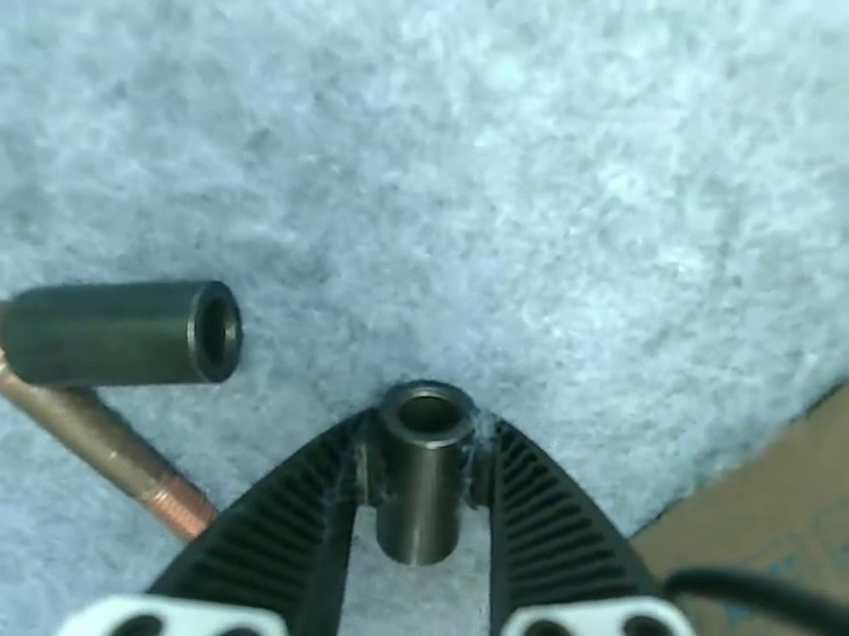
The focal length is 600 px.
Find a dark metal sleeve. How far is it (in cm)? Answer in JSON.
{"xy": [425, 485], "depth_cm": 10.8}
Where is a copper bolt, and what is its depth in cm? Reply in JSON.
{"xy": [113, 449], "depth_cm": 11.9}
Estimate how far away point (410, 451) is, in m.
0.105
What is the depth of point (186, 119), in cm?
9.3
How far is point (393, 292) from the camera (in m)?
0.106
